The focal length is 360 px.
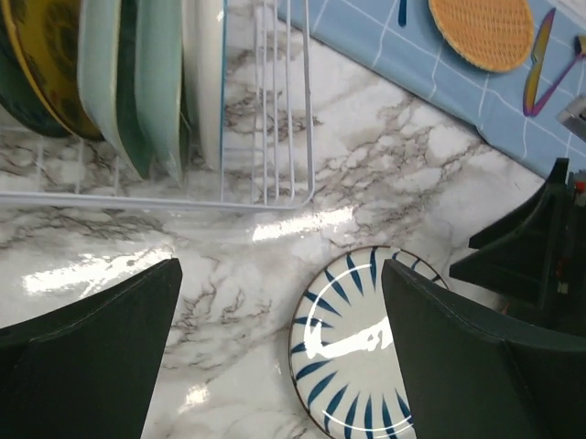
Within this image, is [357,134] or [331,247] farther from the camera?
[357,134]

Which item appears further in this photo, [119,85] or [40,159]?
[40,159]

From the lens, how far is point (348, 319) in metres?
0.376

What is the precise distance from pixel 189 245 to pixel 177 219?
28 mm

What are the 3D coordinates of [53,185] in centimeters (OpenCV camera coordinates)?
(-21.5, -3.4, 31.5)

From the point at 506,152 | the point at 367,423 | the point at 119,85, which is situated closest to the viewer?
the point at 119,85

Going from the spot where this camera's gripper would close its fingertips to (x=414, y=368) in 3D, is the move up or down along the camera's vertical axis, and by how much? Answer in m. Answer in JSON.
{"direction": "down", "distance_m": 0.026}

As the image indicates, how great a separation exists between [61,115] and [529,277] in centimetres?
38.6

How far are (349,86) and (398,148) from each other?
0.095 metres

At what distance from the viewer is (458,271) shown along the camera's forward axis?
0.341 meters

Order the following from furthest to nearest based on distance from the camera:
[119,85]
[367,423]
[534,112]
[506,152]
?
[534,112]
[506,152]
[367,423]
[119,85]

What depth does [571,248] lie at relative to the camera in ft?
0.924

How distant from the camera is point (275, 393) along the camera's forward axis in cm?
34.3

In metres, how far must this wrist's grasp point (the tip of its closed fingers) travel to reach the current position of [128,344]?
0.064

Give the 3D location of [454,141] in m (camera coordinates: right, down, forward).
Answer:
(0.206, -0.107, 0.462)

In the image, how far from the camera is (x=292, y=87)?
404 mm

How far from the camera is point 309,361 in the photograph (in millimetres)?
353

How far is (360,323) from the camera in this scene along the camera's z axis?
0.379 meters

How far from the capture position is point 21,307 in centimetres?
29.4

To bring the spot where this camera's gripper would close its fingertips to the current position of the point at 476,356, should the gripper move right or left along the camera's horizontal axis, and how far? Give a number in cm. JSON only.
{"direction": "right", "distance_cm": 4.3}

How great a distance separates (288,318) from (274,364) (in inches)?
1.79

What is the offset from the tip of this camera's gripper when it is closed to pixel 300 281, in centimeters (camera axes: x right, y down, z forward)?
(1.2, 4.0, 22.0)

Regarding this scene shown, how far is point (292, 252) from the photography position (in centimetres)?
37.1

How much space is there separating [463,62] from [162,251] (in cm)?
45.7

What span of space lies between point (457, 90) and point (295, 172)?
260 millimetres

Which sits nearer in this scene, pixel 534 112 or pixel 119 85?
pixel 119 85

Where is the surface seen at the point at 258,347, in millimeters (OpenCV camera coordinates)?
(-35, 120, 345)
